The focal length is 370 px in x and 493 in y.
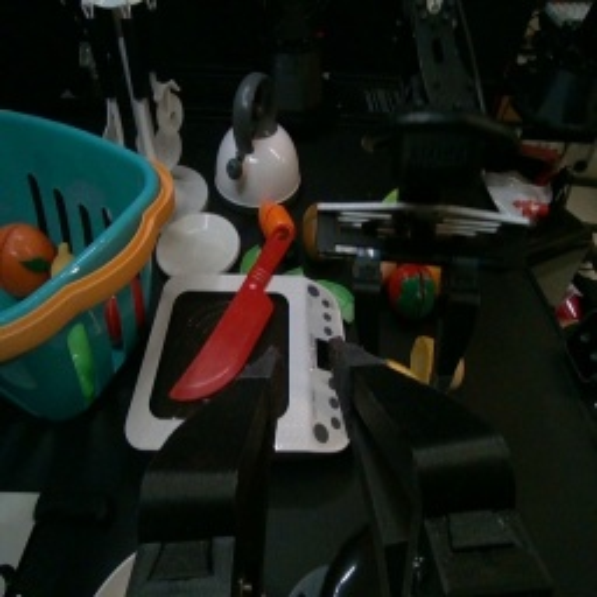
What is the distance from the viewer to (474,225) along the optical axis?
22.6 cm

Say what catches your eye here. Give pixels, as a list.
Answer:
- basket (71, 234)
- white kettle (257, 159)
- red knife (236, 339)
- cutting board (308, 385)
- white bowl (199, 241)

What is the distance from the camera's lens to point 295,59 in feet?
2.035
